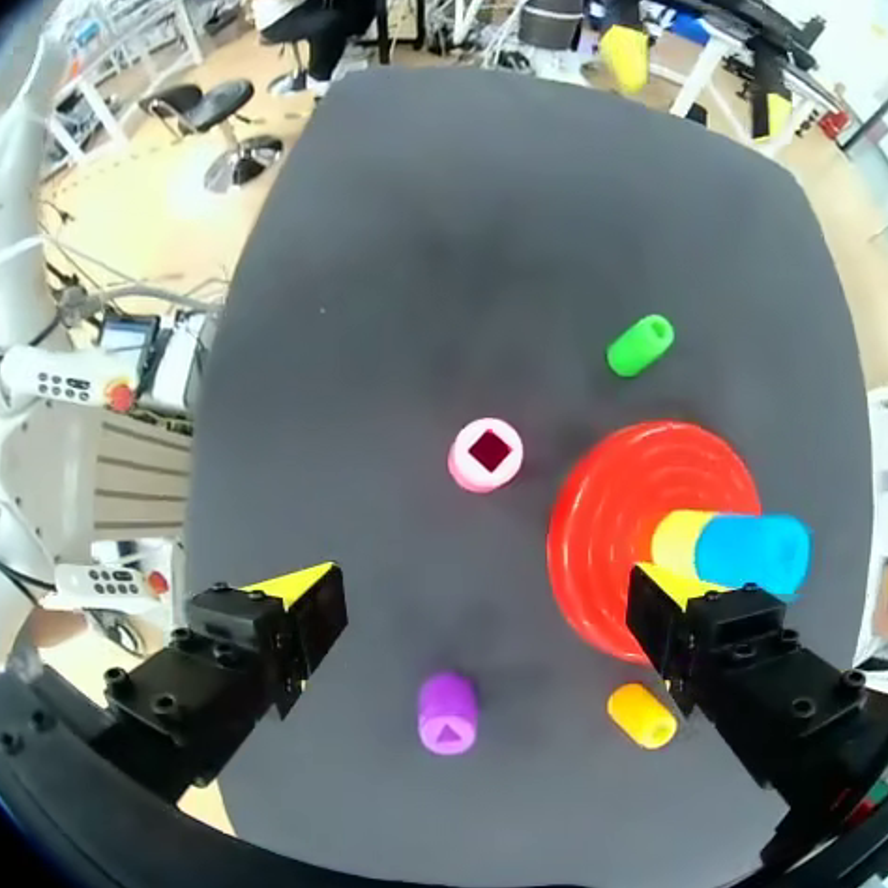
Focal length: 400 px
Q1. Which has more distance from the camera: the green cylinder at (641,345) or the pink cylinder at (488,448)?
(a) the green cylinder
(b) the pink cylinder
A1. a

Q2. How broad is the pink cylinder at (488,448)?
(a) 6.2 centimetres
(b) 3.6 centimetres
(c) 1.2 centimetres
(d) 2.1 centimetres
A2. b

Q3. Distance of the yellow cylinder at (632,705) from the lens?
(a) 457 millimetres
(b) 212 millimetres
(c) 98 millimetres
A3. b

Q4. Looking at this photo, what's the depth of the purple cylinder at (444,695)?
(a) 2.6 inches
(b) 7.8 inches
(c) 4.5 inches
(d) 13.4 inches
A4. b

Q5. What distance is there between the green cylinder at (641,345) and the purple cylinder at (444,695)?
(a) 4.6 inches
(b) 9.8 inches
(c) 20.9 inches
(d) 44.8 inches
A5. b

